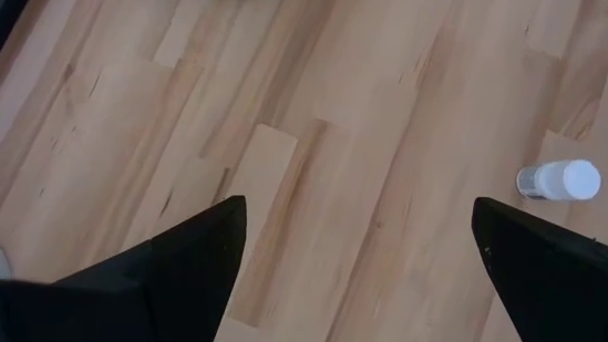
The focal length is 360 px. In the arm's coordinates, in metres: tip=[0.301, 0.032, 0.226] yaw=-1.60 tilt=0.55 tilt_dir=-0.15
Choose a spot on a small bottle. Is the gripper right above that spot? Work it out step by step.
Small bottle: at (566, 179)
Spot straight below the gripper: (327, 222)
Error right in the image ≈ 0.195 m
Error up in the image ≈ 0.033 m
Image right, in the arm's axes = (cos(yaw), sin(yaw)) = (cos(-1.60), sin(-1.60)) = (-0.029, -1.000)
Image up, in the arm's axes = (-sin(yaw), cos(yaw)) = (1.000, -0.029)
Move = error right × image right + error up × image up = 0.195 × (-0.029, -1.000) + 0.033 × (1.000, -0.029) = (0.027, -0.196) m
Target = tip + move = (0.301, 0.032) + (0.027, -0.196) = (0.328, -0.164) m
Length of the move = √(0.027² + (-0.196)²) = 0.198 m
Lined up (within 0.02 m)? 0.198 ≥ 0.02, so no
